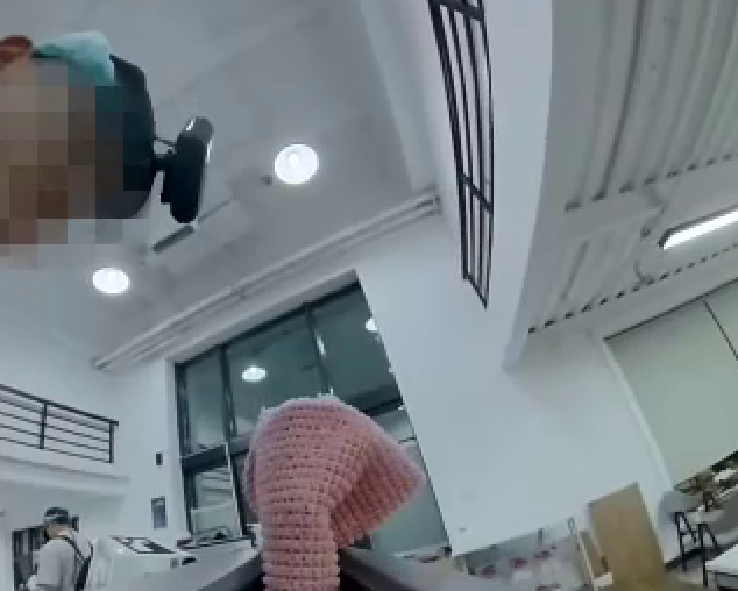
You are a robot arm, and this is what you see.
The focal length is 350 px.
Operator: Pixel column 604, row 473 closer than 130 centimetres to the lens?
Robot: no
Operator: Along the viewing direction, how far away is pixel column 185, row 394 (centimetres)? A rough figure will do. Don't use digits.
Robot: five hundred twenty-one centimetres
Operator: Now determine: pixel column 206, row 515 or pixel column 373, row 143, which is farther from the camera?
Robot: pixel column 373, row 143
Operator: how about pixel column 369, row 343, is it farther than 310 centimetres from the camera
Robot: yes
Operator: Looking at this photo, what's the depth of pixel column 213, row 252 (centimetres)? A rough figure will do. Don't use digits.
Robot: five hundred eighteen centimetres
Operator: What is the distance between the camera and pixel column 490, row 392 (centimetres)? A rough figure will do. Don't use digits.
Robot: three hundred ninety-one centimetres
